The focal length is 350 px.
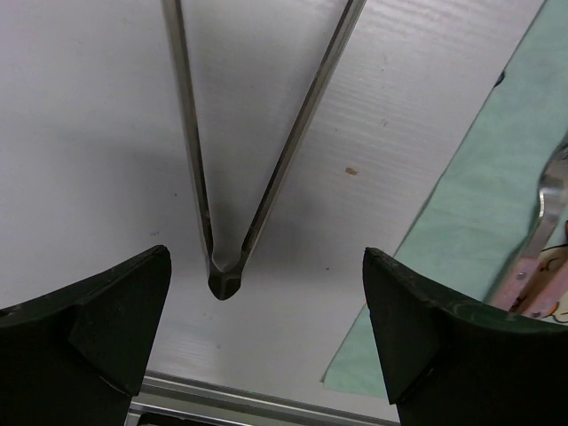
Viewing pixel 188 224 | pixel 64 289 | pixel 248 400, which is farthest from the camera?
pixel 248 400

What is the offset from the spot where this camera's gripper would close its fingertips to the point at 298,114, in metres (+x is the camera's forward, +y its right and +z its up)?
(0.024, 0.016, 0.067)

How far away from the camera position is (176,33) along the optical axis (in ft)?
0.513

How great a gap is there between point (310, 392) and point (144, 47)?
27.4 centimetres

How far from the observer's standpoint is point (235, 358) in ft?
0.880

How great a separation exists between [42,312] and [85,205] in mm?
142

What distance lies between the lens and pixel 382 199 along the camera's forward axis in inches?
7.68

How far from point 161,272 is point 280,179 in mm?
82

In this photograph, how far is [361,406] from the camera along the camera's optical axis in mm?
296

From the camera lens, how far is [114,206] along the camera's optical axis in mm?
203

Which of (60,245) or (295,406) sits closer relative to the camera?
(60,245)

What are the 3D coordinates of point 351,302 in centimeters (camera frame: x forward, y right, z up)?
(23.5, 5.0, -5.8)

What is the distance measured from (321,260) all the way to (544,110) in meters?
0.139

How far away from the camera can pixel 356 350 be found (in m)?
0.259

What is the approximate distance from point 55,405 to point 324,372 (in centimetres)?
23.0

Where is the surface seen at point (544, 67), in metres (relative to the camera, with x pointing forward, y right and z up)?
(0.159, 0.123, 0.069)

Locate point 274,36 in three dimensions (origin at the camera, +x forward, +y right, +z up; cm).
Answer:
(15.6, -0.1, 8.1)

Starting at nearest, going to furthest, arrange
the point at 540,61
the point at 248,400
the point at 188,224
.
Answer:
the point at 540,61 < the point at 188,224 < the point at 248,400

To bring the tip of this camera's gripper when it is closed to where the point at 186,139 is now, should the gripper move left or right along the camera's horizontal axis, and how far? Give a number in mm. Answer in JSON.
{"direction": "left", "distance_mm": 42}

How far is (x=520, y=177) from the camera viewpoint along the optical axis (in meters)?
0.186

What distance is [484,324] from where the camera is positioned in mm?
66

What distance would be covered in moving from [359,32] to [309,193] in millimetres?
83

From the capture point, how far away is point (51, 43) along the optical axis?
0.524 feet

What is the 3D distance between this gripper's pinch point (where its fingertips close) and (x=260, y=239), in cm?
6.2

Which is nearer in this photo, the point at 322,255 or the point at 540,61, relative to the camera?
the point at 540,61

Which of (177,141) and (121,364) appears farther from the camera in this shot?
(177,141)

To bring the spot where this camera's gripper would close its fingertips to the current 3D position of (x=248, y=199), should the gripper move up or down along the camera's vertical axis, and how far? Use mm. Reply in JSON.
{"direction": "up", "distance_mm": 26}
